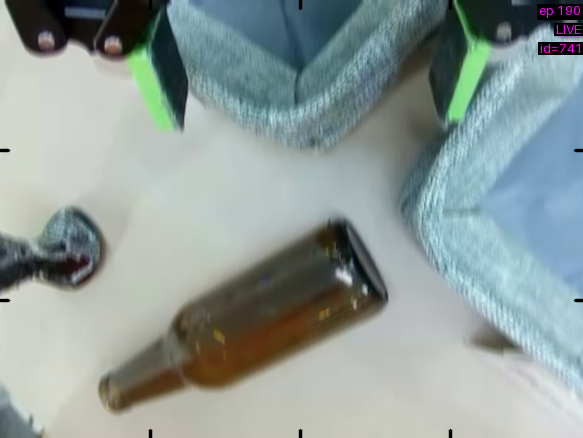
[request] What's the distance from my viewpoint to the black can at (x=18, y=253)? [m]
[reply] 0.220
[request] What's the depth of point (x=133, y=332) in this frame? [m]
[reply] 0.295
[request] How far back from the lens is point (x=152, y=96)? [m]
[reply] 0.120
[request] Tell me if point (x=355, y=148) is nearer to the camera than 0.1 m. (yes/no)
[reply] No.
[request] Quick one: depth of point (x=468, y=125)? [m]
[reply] 0.144
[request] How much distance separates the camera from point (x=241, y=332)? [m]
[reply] 0.227
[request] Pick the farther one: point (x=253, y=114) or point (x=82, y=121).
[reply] point (x=82, y=121)
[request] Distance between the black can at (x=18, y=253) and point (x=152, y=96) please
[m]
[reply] 0.158
